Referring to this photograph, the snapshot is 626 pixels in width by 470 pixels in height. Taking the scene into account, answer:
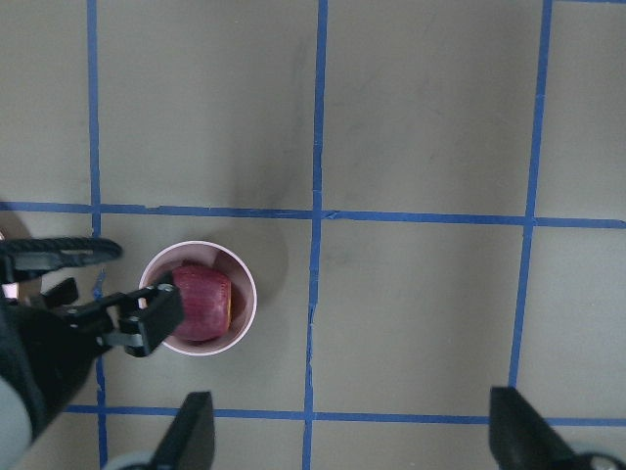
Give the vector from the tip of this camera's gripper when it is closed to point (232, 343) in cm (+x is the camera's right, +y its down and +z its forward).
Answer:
(-9.5, 5.0, 29.9)

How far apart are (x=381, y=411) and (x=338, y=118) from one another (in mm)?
339

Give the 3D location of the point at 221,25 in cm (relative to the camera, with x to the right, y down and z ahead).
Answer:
(-9.6, -21.9, 47.2)

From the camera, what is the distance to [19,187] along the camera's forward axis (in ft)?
1.618

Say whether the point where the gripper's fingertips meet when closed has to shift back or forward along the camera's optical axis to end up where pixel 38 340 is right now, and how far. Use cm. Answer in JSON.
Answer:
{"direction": "forward", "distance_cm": 8.5}

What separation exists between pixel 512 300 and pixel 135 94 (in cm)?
47.1

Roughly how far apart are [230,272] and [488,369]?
31.8cm

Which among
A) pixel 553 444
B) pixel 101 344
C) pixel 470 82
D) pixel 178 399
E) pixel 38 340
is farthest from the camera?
pixel 178 399

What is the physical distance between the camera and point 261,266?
20.03 inches

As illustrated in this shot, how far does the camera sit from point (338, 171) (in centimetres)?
49.4

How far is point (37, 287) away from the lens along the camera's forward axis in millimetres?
507

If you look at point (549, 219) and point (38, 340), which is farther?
point (549, 219)

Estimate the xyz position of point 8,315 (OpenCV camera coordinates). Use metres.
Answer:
(-0.161, 0.042, 0.238)

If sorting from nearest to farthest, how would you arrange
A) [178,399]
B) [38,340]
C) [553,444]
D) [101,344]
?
[553,444] < [38,340] < [101,344] < [178,399]

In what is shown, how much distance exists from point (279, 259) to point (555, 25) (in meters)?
0.384

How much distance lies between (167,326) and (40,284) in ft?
0.848

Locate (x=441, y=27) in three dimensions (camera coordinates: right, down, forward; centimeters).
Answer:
(13.3, -21.8, 47.4)

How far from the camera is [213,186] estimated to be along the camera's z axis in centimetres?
49.6

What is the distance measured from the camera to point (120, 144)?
0.488 meters

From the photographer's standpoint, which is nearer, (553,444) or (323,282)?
(553,444)

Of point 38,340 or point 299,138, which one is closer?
point 38,340

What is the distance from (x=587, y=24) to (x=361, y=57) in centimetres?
24.0

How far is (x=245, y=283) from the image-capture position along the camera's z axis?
1.643 feet

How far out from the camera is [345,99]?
483mm

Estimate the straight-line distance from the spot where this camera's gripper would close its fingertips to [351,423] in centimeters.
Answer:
41.0

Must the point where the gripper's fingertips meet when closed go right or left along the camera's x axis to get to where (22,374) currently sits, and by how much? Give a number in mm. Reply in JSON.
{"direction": "left", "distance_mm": 160}

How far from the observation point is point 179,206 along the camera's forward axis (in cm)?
49.8
